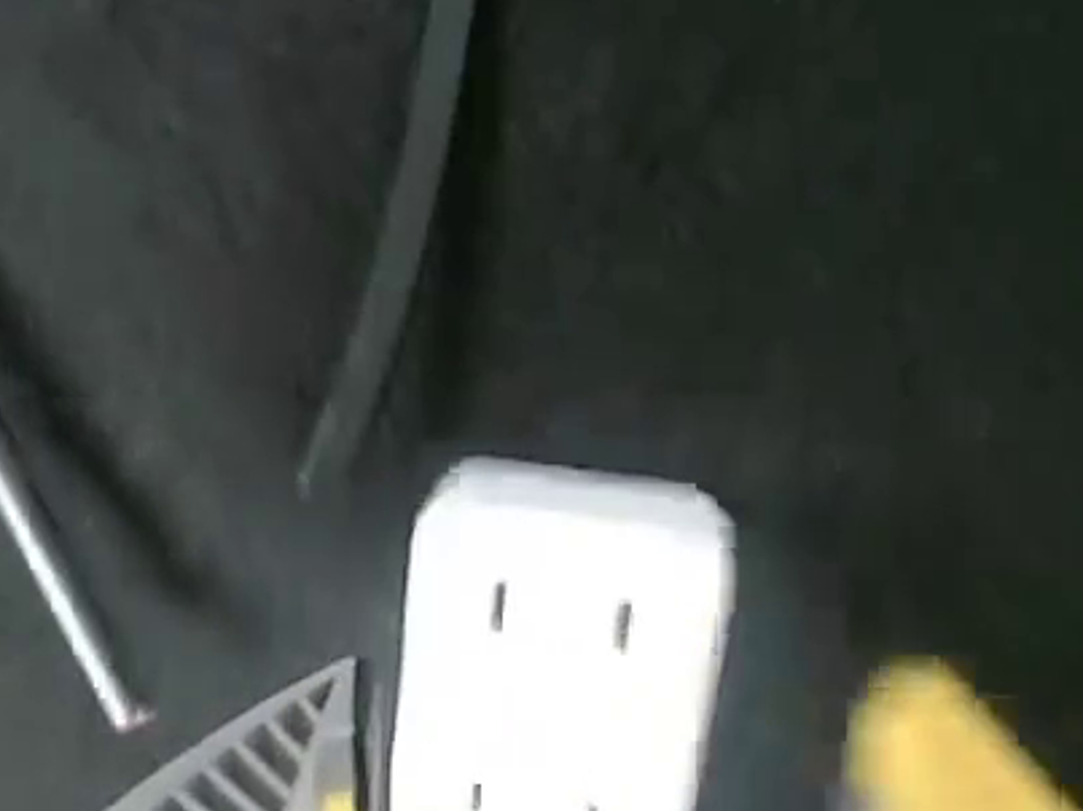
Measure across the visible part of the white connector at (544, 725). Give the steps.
Actual size ≈ 2.9 cm
Edge pixels: (398, 707), (702, 746)
Size in pixels = sqrt((702 - 398)^2 + (746 - 707)^2) = 306 px
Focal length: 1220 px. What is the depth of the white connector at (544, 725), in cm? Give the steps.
Depth = focal length * actual size / size in pixels = 1220 * 2.9 / 306 = 11.6 cm
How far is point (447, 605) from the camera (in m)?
0.115
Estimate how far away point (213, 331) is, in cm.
13.7
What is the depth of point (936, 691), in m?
0.116
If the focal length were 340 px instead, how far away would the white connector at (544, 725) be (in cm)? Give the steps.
Depth = focal length * actual size / size in pixels = 340 * 2.9 / 306 = 3.2 cm
